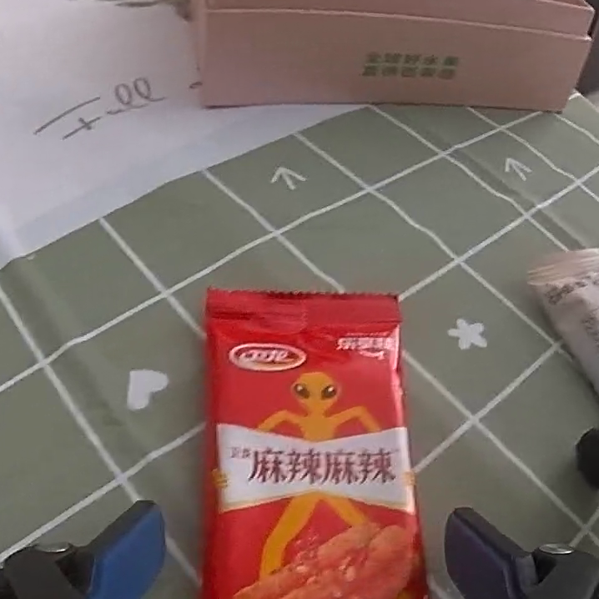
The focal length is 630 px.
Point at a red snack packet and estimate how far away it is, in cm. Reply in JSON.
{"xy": [316, 565], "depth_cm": 14.7}
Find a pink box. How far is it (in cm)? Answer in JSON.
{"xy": [501, 41], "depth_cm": 25.9}
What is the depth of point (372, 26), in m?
0.24
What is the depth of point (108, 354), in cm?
19.0
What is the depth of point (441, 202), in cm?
24.6
